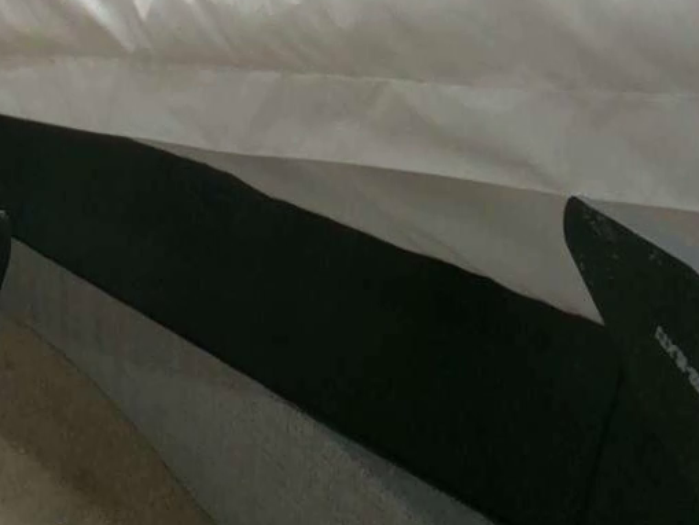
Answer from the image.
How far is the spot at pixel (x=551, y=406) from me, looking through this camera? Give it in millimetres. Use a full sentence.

The distance between the lens and the spot at pixel (x=551, y=406) is 417 mm.

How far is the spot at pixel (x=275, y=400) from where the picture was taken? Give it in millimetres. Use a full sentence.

The spot at pixel (x=275, y=400) appears at a camera distance of 539 mm.

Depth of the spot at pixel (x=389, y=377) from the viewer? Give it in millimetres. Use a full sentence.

Looking through the camera, the spot at pixel (x=389, y=377) is about 463 mm away.

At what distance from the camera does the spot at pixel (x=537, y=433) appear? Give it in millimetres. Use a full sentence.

The depth of the spot at pixel (x=537, y=433) is 425 mm.

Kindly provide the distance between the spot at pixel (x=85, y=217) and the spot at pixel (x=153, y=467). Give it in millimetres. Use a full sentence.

distance from the spot at pixel (x=85, y=217) to the spot at pixel (x=153, y=467) is roughly 244 mm

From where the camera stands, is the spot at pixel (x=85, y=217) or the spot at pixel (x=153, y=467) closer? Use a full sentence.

Of the spot at pixel (x=85, y=217) and the spot at pixel (x=153, y=467), nearest the camera position is the spot at pixel (x=85, y=217).

